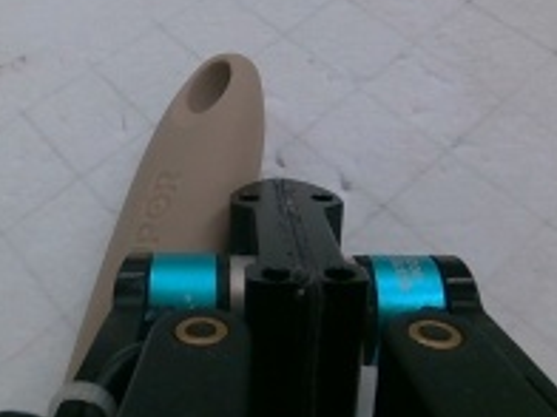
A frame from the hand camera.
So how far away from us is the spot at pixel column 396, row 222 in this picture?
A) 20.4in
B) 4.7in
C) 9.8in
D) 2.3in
B)
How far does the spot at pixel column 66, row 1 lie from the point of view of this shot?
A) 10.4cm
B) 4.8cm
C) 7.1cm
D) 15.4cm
D)
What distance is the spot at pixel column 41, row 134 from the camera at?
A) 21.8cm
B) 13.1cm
B)
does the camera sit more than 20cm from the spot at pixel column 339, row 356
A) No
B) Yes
A)
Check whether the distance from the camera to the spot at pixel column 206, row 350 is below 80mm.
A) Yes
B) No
A)
